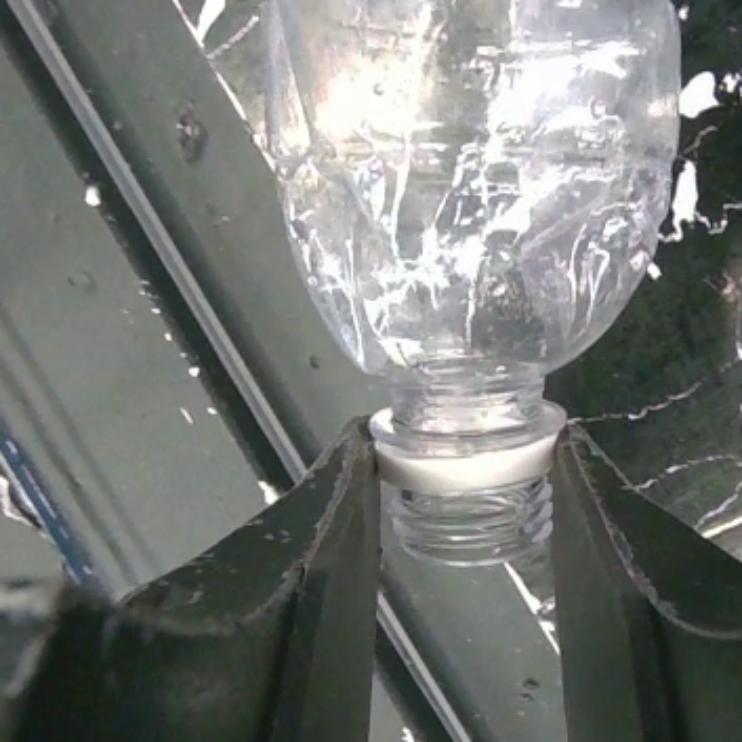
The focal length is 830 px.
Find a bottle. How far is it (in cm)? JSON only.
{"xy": [473, 38], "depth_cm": 11.3}
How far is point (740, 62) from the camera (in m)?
0.170
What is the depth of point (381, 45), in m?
0.113
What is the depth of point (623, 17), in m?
0.121
